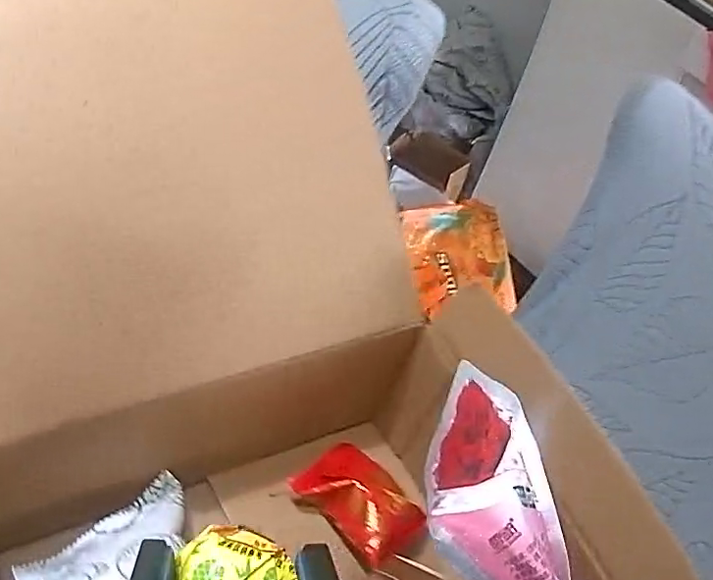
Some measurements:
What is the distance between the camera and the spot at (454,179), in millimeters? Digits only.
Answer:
1735
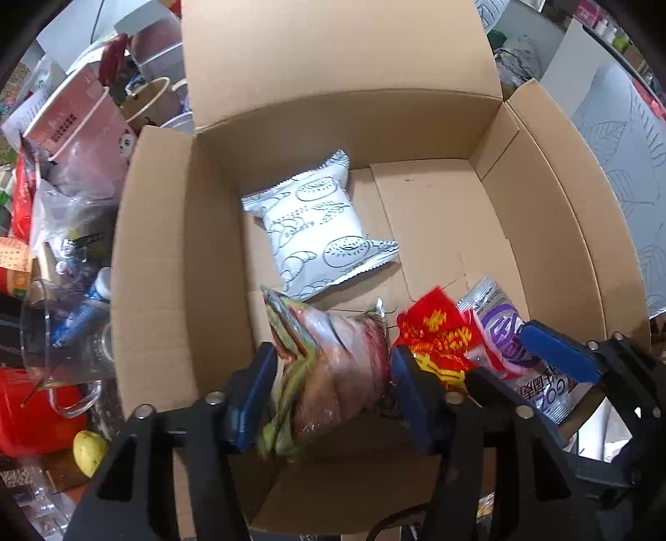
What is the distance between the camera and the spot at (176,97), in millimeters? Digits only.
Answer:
192
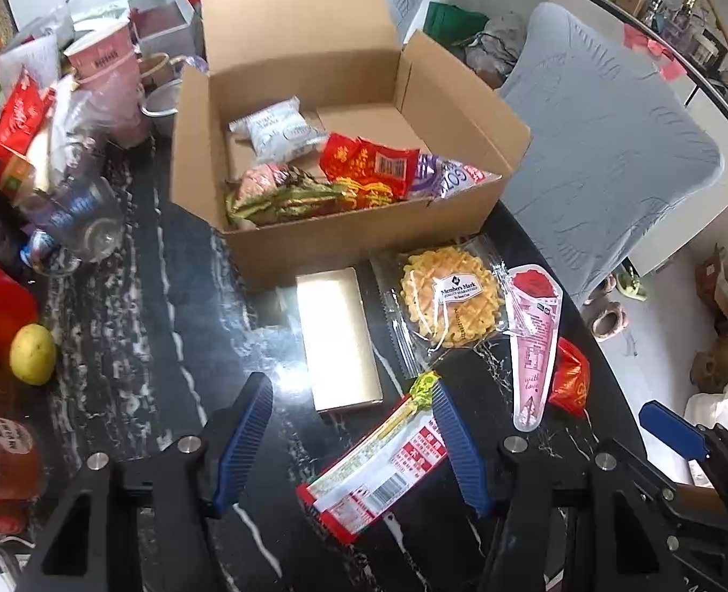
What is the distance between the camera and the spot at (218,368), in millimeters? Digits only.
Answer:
239
